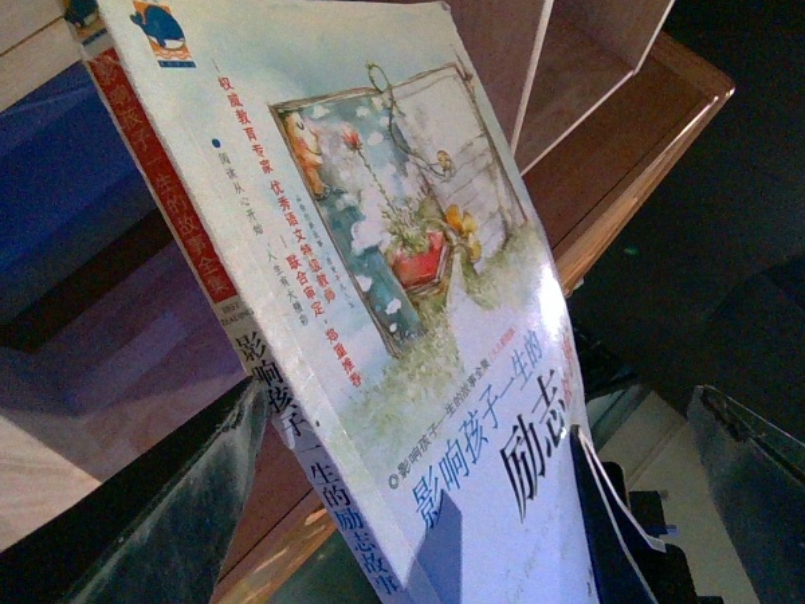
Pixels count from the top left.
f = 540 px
gripper to the thin white paperback seen at (x=401, y=297): go left or go right?

left

In the direction the gripper is pointing, how far off is the thin white paperback seen at (x=401, y=297) in inches? Number only.

1.8

